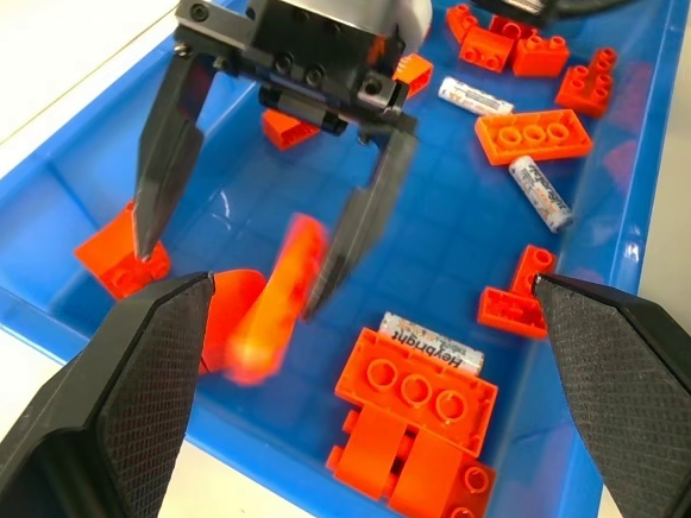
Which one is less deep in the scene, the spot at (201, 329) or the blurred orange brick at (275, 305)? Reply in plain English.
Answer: The spot at (201, 329) is in front.
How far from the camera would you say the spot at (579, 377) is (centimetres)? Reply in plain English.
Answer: The camera is 8.5 centimetres from the spot at (579, 377).
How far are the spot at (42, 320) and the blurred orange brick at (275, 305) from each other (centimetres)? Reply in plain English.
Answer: Close to 7.6 centimetres.
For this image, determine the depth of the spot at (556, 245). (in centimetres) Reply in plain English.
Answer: It's about 24.0 centimetres away.
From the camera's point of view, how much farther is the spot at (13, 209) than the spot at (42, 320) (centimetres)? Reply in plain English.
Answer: Something like 2.3 centimetres.
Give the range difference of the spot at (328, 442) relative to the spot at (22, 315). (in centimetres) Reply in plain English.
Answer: Around 3.7 centimetres deeper.
